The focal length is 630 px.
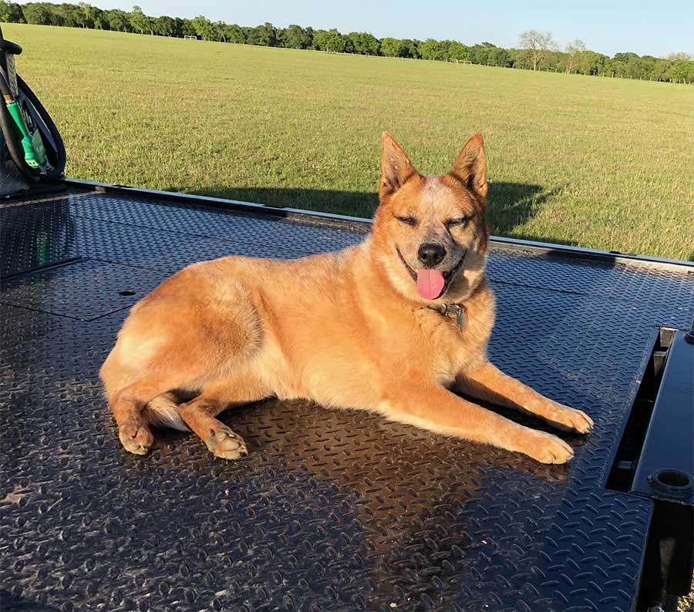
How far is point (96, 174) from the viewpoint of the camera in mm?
9086

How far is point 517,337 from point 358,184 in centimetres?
688

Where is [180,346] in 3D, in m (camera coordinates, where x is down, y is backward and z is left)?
(0.14, -2.21, 0.58)

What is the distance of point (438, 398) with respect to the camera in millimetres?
2234

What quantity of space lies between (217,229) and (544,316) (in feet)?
7.90

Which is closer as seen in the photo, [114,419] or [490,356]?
[114,419]

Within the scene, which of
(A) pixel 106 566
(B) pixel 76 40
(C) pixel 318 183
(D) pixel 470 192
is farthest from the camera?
(B) pixel 76 40

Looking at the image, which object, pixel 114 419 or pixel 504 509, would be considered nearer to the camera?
pixel 504 509

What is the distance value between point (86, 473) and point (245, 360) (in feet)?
2.29

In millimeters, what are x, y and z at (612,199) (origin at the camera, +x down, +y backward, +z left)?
(-1685, -9930, -4192)

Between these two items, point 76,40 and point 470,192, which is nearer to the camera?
point 470,192

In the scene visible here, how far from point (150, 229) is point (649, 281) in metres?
3.32

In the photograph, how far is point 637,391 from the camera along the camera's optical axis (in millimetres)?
2477

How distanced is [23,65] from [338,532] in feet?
99.7

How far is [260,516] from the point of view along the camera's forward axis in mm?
1688

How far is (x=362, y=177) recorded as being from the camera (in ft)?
33.2

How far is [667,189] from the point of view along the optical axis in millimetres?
11117

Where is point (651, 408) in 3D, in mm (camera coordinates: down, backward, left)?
(402, -2459, -1189)

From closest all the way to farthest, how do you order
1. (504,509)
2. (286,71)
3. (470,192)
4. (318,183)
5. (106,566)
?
(106,566), (504,509), (470,192), (318,183), (286,71)

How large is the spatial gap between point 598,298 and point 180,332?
2.40 meters

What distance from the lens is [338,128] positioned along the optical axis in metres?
16.3

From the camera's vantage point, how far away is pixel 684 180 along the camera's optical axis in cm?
1214

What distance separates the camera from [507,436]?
2070 mm
